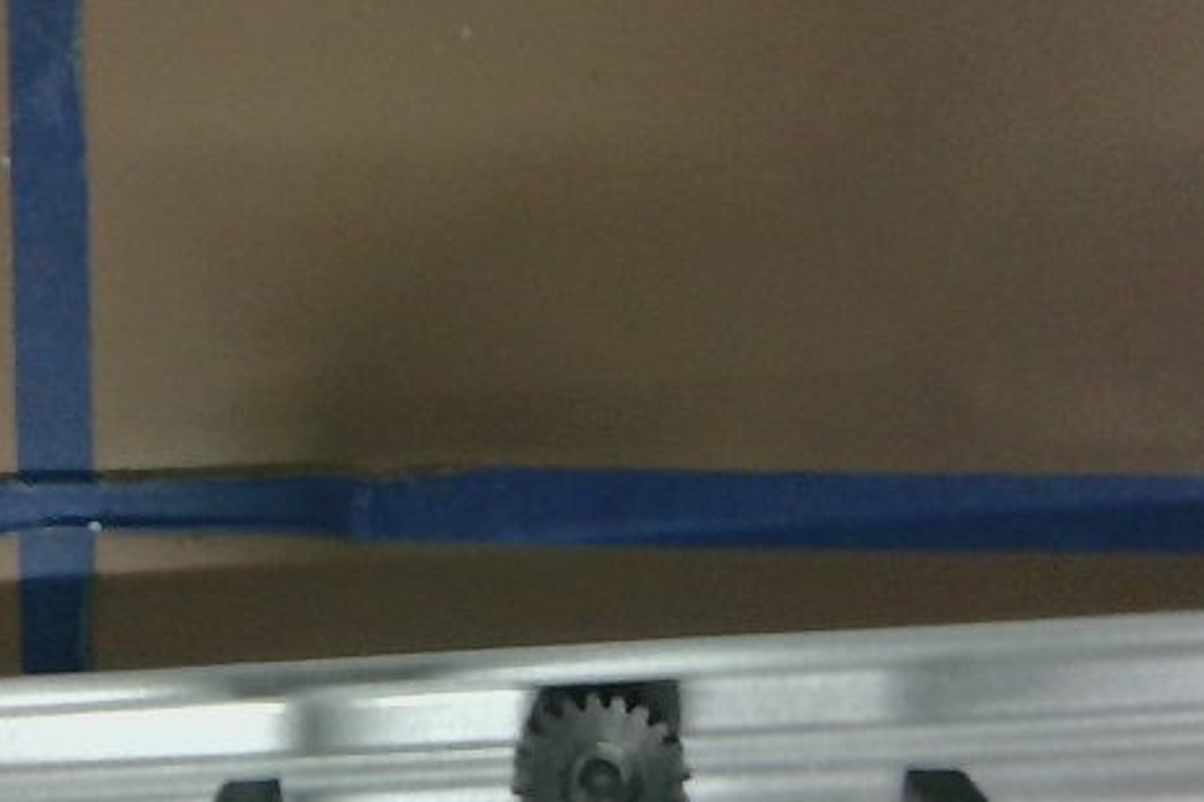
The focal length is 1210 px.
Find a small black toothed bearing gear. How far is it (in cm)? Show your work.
Pixel: (600, 761)
Edges: (517, 776), (683, 790)
Size in pixels = √((683 − 517)² + (790 − 776)²) = 167 px
True size ≈ 2.0 cm
Distance from the camera = focal length × true size ÷ size in pixels = 1210 × 2.0 ÷ 167 = 14.5 cm
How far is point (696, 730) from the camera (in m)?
0.16
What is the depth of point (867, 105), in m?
0.15
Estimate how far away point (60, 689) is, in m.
0.15
